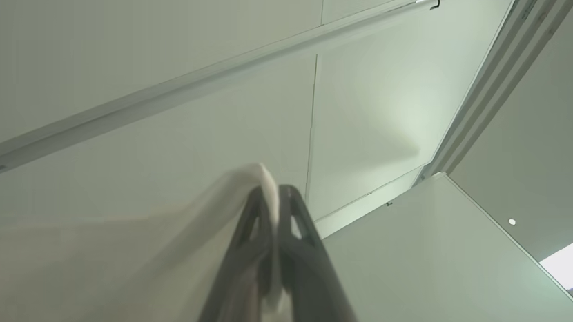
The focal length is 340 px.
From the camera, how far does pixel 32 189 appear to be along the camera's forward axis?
705mm

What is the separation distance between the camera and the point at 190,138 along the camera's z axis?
2.688 ft

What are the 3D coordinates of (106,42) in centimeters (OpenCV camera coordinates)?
(-30.4, -20.1, 56.9)

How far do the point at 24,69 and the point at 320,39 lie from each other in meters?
0.577

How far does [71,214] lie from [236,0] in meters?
0.630

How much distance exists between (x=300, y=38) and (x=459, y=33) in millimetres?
557

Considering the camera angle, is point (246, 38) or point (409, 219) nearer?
point (246, 38)

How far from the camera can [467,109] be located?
134.1cm

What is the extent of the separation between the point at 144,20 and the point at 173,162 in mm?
371

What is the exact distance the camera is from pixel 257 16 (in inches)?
26.53

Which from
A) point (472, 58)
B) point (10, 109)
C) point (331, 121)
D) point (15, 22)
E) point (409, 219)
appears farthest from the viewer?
point (409, 219)

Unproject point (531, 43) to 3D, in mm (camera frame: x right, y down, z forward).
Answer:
(817, -394, 1131)

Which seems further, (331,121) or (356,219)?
(356,219)

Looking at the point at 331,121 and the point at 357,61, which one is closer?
the point at 357,61

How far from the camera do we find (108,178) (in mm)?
787

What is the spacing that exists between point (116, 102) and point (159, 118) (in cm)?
9.6

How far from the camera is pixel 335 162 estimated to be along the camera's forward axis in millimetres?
1194

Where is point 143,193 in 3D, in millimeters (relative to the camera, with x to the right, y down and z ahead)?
(-374, 85, 877)

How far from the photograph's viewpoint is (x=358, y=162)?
1270 millimetres

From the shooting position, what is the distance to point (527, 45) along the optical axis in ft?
3.721

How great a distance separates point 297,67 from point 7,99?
22.65 inches

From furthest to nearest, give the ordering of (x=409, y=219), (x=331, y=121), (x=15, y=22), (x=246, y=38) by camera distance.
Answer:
1. (x=409, y=219)
2. (x=331, y=121)
3. (x=246, y=38)
4. (x=15, y=22)

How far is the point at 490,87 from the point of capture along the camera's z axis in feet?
4.129
